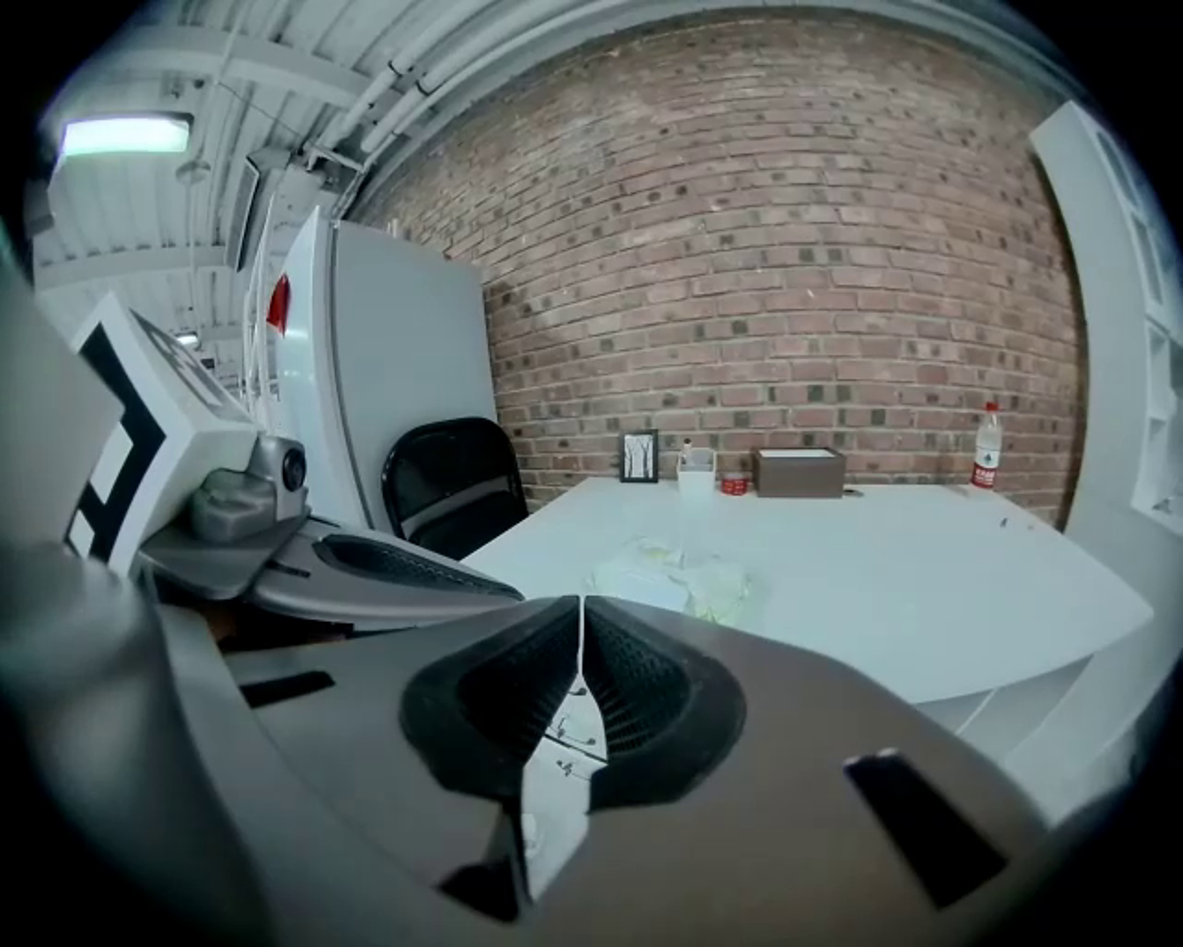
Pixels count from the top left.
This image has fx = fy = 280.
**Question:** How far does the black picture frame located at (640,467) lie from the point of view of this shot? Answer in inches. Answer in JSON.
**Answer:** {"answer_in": 30.8}

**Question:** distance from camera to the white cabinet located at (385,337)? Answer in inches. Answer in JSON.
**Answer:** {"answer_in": 21.2}

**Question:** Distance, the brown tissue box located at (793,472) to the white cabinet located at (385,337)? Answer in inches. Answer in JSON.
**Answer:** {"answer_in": 38.4}

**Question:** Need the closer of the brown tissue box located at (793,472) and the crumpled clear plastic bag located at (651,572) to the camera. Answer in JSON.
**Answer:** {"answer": "crumpled clear plastic bag"}

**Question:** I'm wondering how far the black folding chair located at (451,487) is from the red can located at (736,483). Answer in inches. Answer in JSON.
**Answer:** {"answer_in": 27.8}

